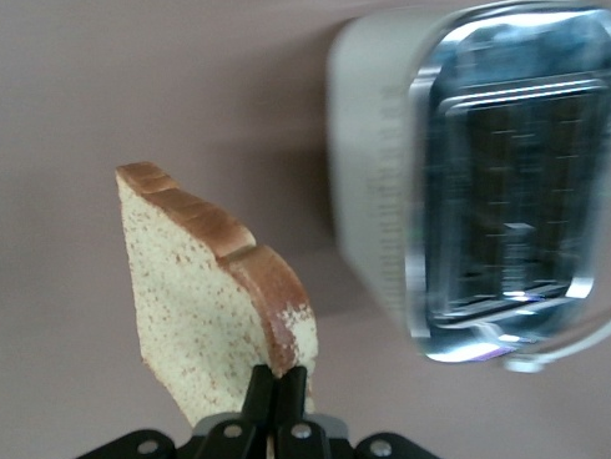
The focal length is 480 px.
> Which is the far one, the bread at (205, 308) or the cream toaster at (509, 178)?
the cream toaster
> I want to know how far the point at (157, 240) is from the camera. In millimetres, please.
roughly 187 mm
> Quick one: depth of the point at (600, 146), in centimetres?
roughly 31.8 cm
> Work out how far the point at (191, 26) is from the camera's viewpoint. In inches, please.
roughly 15.2 in
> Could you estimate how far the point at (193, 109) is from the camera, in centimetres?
roughly 41.1 cm
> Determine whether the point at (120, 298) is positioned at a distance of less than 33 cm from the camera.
no
